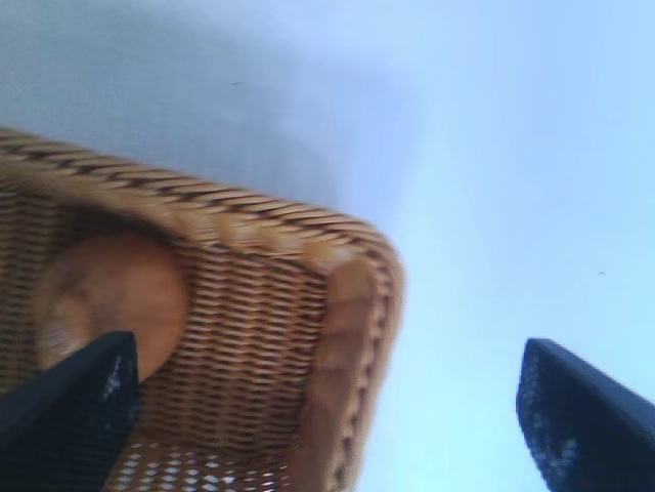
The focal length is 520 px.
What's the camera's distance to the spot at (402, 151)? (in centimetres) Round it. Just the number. 32
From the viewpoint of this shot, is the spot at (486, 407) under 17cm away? No
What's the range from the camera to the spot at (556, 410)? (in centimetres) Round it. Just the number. 11
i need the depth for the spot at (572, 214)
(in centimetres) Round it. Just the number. 33
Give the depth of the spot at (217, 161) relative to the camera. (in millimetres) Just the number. 321
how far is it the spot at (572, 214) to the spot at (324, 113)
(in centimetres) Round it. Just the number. 17
